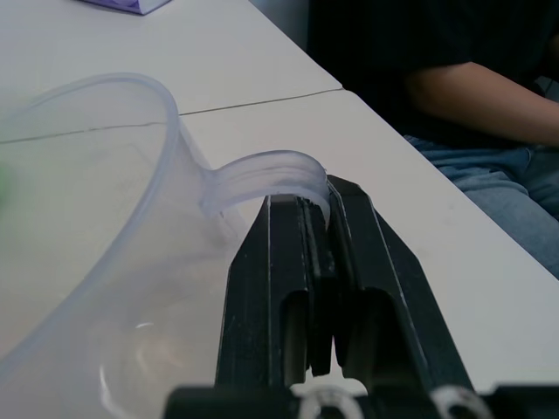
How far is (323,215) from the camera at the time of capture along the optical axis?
73 millimetres

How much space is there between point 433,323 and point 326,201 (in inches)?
1.23

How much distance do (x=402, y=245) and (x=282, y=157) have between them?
0.035 meters

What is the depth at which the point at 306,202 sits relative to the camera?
74 mm

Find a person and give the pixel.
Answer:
[472,95]

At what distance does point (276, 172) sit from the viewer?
0.080 metres

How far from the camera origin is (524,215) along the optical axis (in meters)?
0.596

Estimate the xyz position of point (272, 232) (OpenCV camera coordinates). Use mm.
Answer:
(-1, 5, 67)

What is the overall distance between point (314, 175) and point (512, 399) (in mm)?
55

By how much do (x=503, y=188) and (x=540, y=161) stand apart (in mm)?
121

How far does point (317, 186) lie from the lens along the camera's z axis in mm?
77

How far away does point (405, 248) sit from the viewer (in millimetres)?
66

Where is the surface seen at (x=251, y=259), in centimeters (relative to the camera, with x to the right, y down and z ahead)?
(-0.5, 1.0, 6.3)

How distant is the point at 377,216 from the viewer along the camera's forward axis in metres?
0.070

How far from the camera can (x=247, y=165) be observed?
8.4cm
